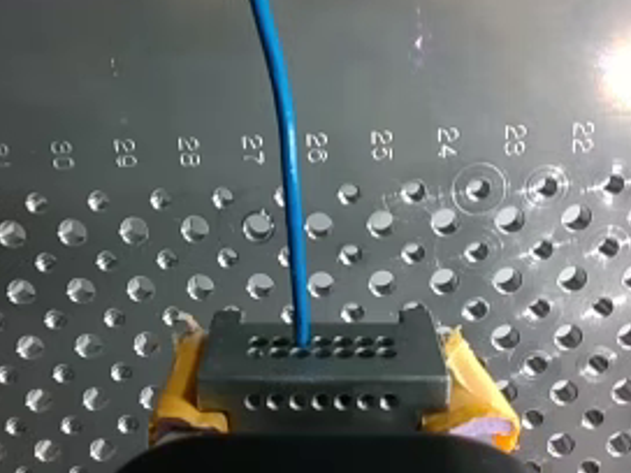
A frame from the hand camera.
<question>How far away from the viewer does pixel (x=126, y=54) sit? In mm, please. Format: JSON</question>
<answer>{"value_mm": 212}</answer>
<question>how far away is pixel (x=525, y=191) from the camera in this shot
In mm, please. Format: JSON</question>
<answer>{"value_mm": 219}</answer>
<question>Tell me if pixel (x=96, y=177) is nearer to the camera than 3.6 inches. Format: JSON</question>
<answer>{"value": false}</answer>
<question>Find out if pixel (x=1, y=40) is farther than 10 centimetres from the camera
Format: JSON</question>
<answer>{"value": true}</answer>
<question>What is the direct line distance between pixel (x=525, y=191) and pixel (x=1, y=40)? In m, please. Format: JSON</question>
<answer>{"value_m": 0.166}</answer>
